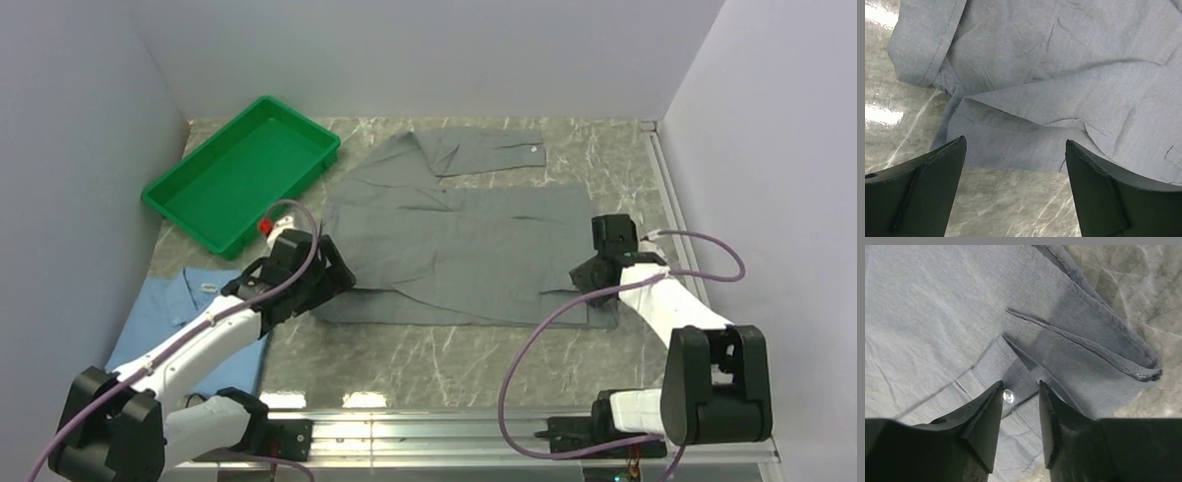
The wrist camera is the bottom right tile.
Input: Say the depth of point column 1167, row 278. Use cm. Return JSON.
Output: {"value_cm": 11.3}
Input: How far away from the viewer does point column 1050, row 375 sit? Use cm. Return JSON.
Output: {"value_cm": 15.6}
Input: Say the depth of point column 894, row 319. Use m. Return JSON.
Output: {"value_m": 0.187}
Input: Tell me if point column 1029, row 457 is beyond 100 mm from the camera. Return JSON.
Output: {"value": true}
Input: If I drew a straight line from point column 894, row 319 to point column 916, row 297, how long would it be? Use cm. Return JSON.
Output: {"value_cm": 4.0}
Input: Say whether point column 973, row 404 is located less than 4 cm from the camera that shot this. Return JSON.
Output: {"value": false}
